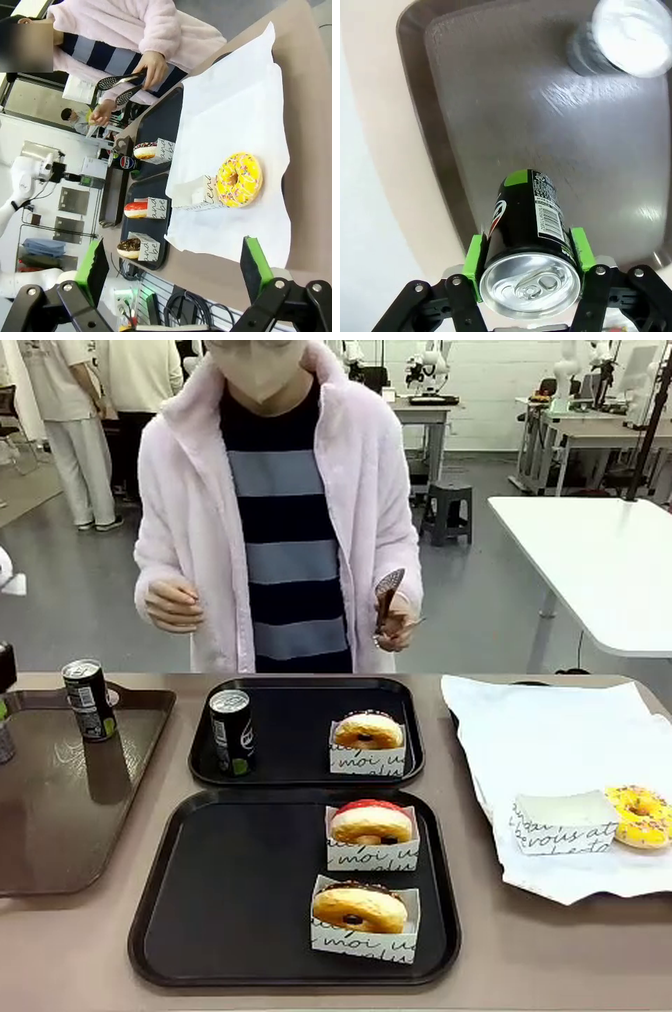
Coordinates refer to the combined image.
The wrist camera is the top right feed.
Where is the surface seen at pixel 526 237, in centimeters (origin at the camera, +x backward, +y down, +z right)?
(-11.7, 3.5, 1.0)

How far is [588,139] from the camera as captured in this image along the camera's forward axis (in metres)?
0.255

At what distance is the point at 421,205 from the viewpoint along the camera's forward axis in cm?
30.1

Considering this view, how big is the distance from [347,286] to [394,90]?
16.34 inches

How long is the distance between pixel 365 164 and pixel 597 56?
28.7 cm

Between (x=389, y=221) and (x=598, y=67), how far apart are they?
314 mm

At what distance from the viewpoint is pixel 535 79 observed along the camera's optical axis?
0.236 metres

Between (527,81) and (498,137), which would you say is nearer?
(527,81)

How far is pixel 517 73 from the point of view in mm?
235

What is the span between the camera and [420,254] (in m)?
0.334

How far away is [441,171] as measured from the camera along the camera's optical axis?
0.849ft

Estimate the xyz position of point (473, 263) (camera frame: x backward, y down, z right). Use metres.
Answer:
(-0.115, 0.047, -0.016)

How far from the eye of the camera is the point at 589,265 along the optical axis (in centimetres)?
10.7

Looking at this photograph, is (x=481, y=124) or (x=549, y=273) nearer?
(x=549, y=273)

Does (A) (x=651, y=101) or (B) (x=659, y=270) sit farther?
(B) (x=659, y=270)

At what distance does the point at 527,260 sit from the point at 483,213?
193mm

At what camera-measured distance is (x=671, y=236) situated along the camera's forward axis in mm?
288
